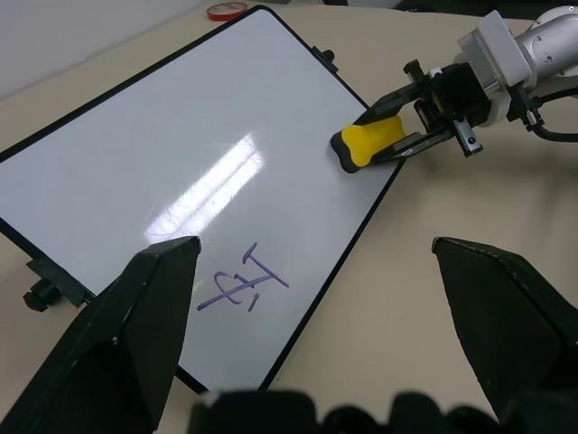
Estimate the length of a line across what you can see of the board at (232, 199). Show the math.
True size ≈ 20.6 cm
Opposite edges: (104, 94), (331, 280)
Size in the image = √((331 − 104)² + (280 − 94)²) = 293 px
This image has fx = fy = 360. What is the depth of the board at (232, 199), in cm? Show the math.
Distance from the camera = focal length × true size / size in the image = 360 × 20.6 / 293 = 25.3 cm
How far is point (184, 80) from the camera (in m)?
0.272
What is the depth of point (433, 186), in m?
0.347
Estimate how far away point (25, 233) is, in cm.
18.8
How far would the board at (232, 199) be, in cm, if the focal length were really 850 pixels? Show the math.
Distance from the camera = focal length × true size / size in the image = 850 × 20.6 / 293 = 59.8 cm
